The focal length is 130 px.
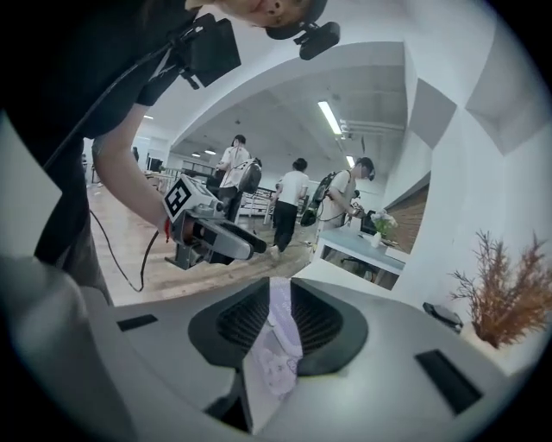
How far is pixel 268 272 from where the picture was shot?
5.621 ft

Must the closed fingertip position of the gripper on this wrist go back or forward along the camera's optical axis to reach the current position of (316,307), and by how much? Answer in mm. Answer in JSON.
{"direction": "back", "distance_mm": 30}

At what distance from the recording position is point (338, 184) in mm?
1363

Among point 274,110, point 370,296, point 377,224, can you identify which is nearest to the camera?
point 370,296

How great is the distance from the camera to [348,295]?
0.29m

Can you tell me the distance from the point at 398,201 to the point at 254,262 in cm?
266.9

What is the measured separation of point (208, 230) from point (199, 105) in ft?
12.24

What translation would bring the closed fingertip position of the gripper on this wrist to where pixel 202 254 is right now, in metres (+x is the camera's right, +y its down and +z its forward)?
(-0.125, 0.009, 0.101)

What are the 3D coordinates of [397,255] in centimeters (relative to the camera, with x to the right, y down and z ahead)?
(80.4, 24.4, 68.7)

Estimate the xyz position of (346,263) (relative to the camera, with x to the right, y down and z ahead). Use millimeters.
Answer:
(1323, 868, 2296)

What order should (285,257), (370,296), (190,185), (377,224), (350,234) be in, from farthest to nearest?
1. (285,257)
2. (350,234)
3. (377,224)
4. (370,296)
5. (190,185)

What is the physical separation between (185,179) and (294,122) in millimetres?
4137

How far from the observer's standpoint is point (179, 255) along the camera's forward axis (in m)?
0.21

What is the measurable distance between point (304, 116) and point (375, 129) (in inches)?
69.89

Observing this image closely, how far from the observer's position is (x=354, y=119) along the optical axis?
232.5 cm

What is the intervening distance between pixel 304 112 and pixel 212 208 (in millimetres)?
3719

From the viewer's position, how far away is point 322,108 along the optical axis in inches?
85.48

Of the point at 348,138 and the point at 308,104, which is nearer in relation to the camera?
the point at 308,104

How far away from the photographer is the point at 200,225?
186 millimetres

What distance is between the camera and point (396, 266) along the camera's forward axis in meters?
0.64

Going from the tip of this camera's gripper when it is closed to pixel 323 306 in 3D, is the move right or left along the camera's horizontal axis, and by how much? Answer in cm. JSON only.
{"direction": "right", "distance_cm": 3.6}

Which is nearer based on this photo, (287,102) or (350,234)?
(350,234)

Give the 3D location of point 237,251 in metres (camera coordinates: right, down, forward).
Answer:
(-0.053, 0.043, 0.165)

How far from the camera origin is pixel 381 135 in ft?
7.88

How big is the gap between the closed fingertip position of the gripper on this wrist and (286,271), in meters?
1.87

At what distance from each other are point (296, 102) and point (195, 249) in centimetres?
359.1

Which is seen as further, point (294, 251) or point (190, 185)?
point (294, 251)
